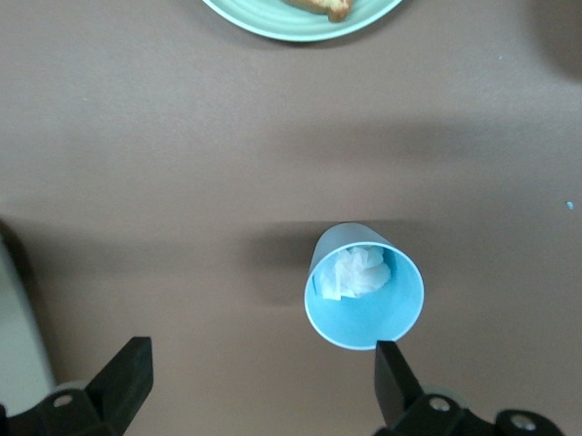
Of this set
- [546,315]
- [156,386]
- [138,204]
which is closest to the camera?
[138,204]

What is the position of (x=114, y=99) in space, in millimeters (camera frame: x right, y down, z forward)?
(-137, -92, 292)

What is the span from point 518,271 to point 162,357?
1.072ft

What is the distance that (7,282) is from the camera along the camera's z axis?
12.03 inches

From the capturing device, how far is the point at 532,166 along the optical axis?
0.300 metres

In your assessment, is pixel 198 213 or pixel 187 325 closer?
pixel 198 213

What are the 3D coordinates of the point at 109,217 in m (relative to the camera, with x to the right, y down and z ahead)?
(-0.153, -0.001, 0.316)

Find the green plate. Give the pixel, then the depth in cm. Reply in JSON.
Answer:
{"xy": [294, 19], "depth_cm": 26.7}

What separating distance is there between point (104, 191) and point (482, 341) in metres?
0.356

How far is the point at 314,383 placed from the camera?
14.02 inches

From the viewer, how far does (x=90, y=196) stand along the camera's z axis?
1.024 ft

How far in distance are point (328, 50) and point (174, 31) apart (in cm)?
11.6

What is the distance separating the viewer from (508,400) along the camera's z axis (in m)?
0.357

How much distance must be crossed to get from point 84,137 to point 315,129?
18.5 centimetres

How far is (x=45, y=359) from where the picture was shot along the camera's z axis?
0.339m

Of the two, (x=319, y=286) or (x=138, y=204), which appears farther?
(x=138, y=204)

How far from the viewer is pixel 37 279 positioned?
33.2 cm

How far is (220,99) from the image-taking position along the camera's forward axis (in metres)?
0.291
